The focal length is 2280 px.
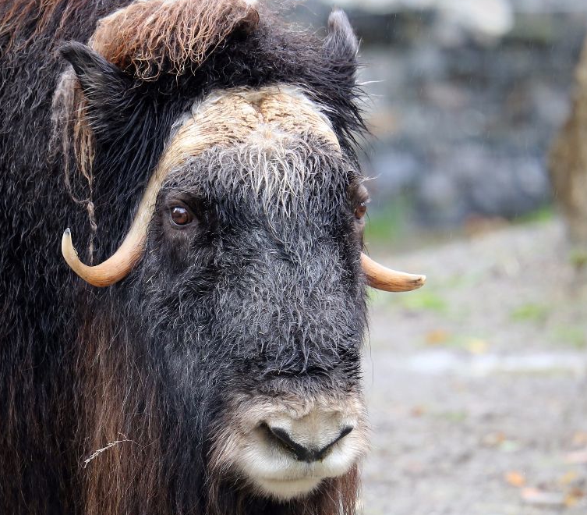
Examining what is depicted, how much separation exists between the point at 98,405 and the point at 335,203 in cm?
83

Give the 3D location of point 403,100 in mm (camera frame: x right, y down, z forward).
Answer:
(1220, -1742, 25436)

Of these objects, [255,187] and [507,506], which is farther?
[507,506]

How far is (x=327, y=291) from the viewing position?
540 centimetres

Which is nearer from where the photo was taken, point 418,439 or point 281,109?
point 281,109

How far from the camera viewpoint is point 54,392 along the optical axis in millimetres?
6010

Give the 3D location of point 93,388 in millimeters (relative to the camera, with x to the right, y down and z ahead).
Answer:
(-518, 340, 5913)

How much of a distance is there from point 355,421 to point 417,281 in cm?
123

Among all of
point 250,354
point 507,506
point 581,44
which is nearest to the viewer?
point 250,354

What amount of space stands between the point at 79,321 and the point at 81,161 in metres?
0.44

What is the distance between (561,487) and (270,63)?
20.8 feet

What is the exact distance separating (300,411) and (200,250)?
681 millimetres

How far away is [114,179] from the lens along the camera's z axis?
19.2 feet

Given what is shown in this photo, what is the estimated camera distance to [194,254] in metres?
5.51

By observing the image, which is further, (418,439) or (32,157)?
(418,439)

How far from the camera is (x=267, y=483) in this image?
5.17m

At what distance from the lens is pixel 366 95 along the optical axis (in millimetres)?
6460

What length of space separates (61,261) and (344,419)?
1137 mm

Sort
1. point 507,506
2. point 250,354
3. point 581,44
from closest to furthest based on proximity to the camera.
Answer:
point 250,354
point 507,506
point 581,44

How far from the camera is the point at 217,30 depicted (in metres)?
5.71

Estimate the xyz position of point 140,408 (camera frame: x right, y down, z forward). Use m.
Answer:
(-0.39, 0.38, 5.79)

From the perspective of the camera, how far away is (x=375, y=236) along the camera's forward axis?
2406 cm

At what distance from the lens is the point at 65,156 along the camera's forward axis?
5.78 meters
